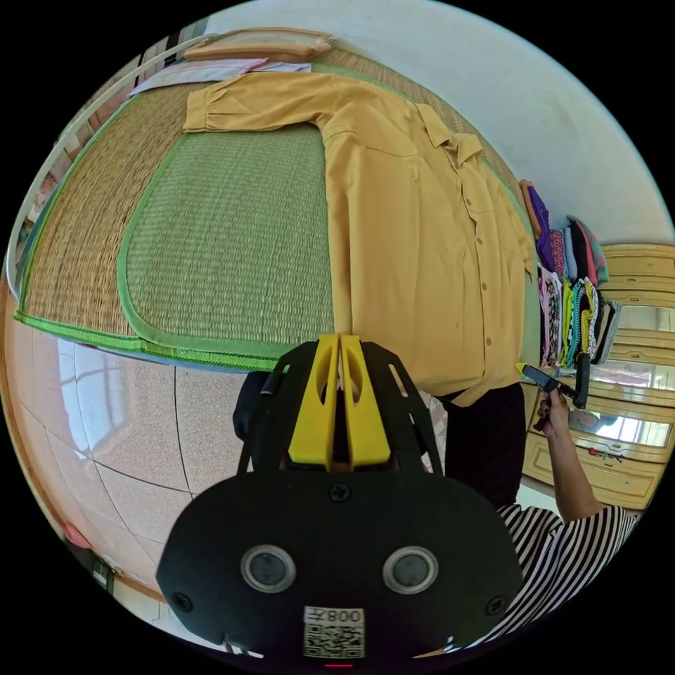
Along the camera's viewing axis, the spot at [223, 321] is 19.9 cm out.
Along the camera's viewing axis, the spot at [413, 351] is 30.0 cm out.
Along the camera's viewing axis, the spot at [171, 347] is 17.8 cm out.
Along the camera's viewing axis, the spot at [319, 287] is 24.4 cm out.
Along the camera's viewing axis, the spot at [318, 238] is 24.2 cm out.
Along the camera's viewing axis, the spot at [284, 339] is 22.5 cm out.
